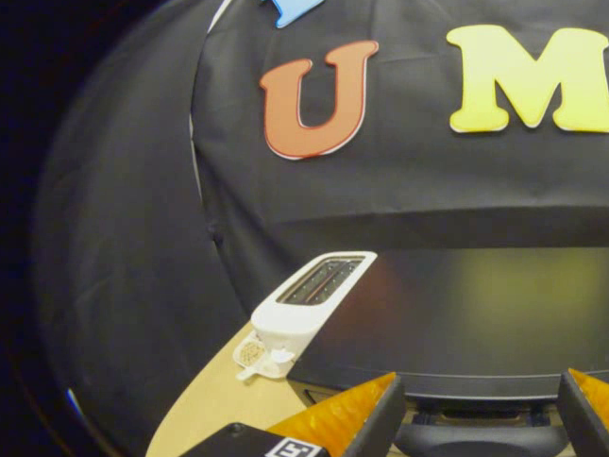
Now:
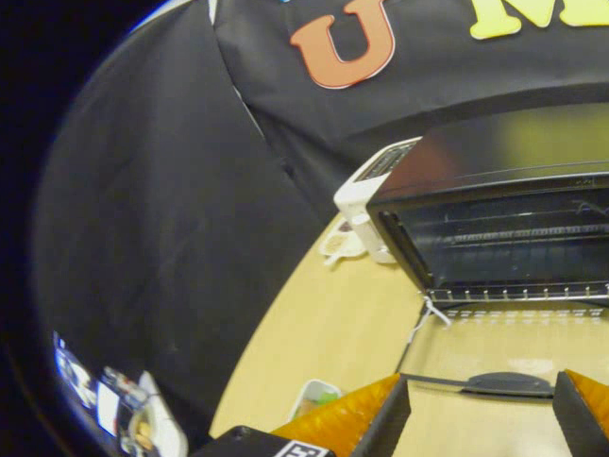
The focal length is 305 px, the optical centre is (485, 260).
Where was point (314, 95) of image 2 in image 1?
[262, 159]
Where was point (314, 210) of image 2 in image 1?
[237, 296]
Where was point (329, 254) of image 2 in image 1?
[244, 365]
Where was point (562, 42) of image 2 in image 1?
[547, 148]
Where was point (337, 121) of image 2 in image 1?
[277, 199]
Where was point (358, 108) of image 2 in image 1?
[303, 189]
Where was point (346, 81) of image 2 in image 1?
[299, 152]
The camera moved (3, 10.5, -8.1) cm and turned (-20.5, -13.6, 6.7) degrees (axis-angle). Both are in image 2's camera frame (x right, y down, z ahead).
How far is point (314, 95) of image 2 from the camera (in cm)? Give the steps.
Match in image 1: (262, 159)
Lens distortion: too large to triangulate
Depth by eye: about 59.4 cm
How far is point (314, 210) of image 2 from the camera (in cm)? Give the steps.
Match in image 1: (237, 296)
Lens distortion: too large to triangulate
Depth by eye: about 85.0 cm
